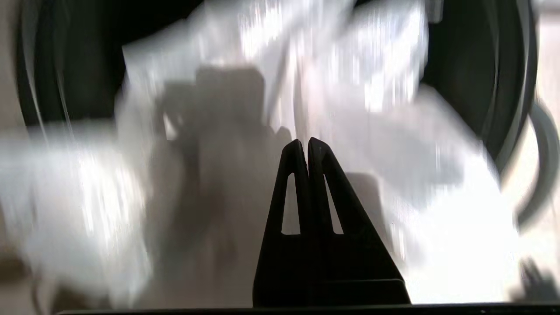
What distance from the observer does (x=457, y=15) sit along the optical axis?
12.0 centimetres

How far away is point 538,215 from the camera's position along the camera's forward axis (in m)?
0.470

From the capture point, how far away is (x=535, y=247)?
1.570 feet

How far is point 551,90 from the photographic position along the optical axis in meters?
0.436

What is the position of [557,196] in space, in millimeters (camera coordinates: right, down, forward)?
(461, 59, 466)

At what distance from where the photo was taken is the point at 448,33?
12.7 cm

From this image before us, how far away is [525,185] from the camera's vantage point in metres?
0.457

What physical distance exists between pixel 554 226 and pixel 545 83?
24.0cm

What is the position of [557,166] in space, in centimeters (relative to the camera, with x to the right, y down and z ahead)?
(44.9, 0.9, 45.3)

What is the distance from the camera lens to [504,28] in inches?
4.26

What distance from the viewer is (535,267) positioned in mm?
483

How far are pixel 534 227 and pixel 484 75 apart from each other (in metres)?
0.512

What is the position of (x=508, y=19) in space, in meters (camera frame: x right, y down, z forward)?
(0.087, -0.054, 0.107)

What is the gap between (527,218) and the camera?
1.534ft
